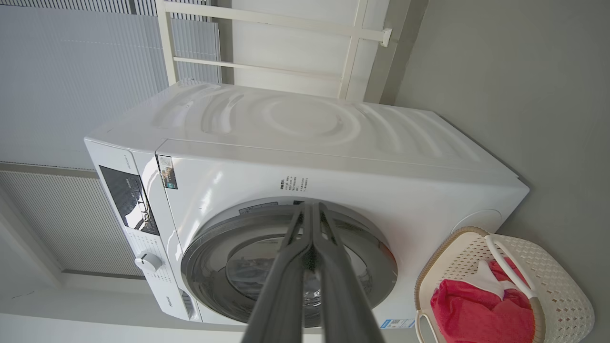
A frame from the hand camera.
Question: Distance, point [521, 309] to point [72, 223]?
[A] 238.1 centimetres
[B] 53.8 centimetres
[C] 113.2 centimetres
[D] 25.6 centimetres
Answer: A

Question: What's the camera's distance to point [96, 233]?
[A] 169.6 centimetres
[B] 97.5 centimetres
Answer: A

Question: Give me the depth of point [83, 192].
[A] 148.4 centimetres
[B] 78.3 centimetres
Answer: A

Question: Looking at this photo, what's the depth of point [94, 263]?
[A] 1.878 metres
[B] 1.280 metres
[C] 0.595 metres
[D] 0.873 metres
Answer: A

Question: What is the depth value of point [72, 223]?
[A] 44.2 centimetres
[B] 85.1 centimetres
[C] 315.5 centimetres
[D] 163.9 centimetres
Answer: D

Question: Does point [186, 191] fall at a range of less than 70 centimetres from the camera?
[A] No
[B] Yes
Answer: B

